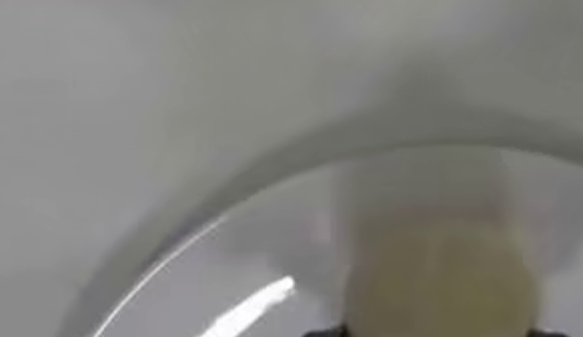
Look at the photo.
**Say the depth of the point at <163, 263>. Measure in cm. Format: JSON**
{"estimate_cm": 26.9}

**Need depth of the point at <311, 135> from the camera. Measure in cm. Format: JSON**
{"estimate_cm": 28.5}

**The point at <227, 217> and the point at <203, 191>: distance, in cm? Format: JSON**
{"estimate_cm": 2.3}

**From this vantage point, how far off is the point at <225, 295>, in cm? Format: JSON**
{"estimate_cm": 27.1}

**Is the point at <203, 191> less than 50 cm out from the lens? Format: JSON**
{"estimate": true}

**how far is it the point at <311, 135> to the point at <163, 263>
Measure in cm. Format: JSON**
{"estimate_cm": 8.0}

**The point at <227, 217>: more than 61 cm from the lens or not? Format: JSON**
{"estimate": false}

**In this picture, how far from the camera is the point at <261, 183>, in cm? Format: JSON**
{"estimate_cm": 28.4}

